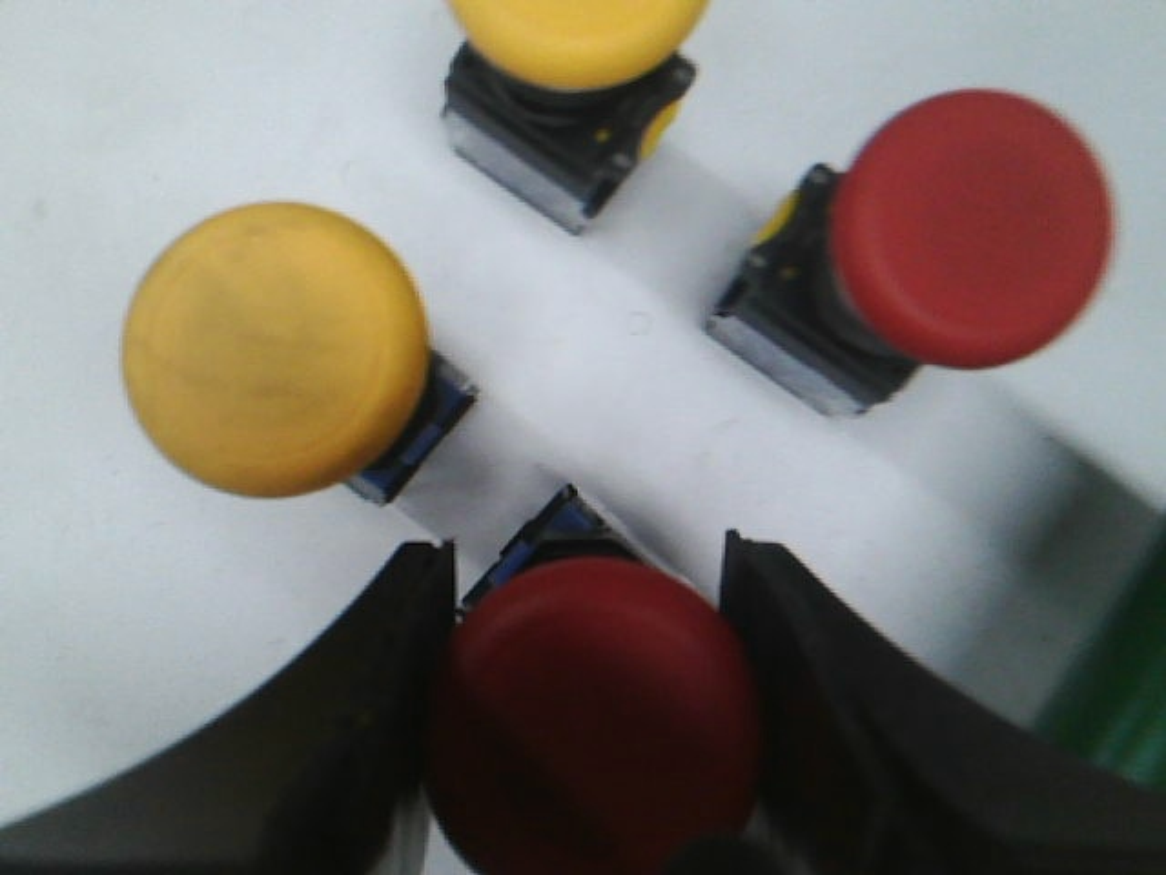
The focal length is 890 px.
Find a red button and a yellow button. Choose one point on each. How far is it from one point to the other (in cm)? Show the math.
Red button: at (970, 219), depth ≈ 12.1 cm
Yellow button: at (277, 345), depth ≈ 11.3 cm
Offset across the image ≈ 9.2 cm
Depth offset = 12.1 − 11.3 = 0.8 cm
Total distance = √(offset across the image² + depth offset²) = √(9.2² + 0.8²) = 9.2 cm
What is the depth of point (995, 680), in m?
0.193
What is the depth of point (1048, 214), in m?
0.122
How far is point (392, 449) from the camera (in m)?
0.154
